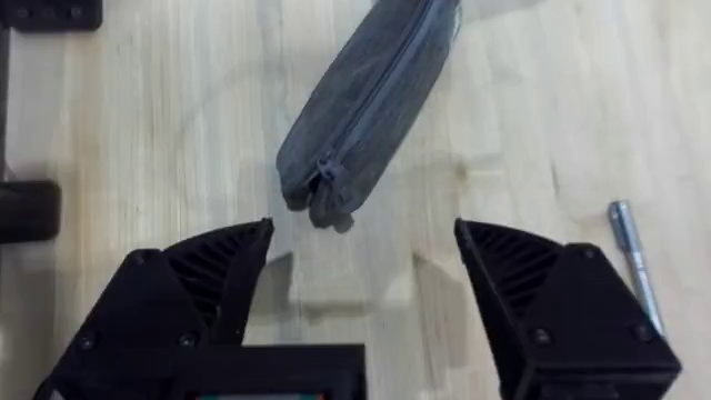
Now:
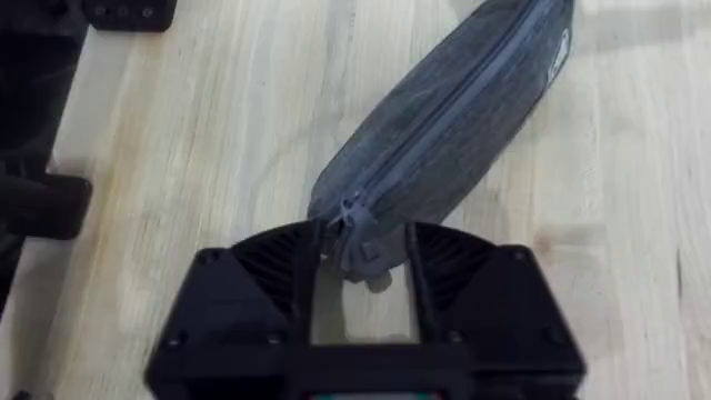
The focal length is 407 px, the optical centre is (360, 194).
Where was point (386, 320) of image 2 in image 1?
[354, 253]
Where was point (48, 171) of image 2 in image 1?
[6, 179]
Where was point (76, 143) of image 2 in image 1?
[29, 147]
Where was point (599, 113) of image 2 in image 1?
[488, 67]
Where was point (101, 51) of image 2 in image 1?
[32, 54]
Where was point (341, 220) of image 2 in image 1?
[319, 175]
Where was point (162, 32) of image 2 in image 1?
[94, 31]
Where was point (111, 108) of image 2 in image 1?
[59, 110]
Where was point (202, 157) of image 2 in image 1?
[165, 144]
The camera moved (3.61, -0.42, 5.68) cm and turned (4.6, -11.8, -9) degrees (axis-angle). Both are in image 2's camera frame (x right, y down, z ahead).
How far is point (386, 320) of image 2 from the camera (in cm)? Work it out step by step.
In image 1: (354, 253)
Lens distortion: small
Without the rotation = (354, 253) rotated by (-4.6, 11.8, 9) degrees = (427, 293)
Disparity in x = 427 - 386 = 41 px
Pixels from centre = 427 - 360 = 67 px
Depth = (focal length · move right - pixels from centre · move ahead) / disparity = (407 · 3.61 - 67 · 5.68) / 41 = (1469.27 - 380.56) / 41 = 1088.71 / 41 = 26.6 cm
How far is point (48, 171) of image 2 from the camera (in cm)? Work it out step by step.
In image 1: (6, 179)
Lens distortion: small
Without the rotation = (6, 179) rotated by (-4.6, 11.8, 9) degrees = (136, 170)
Disparity in x = 136 - 48 = 88 px
Pixels from centre = 136 - 360 = -224 px
Depth = (focal length · move right - pixels from centre · move ahead) / disparity = (407 · 3.61 - (-224) · 5.68) / 88 = (1469.27 - (-1272.32)) / 88 = 2741.59 / 88 = 31.2 cm
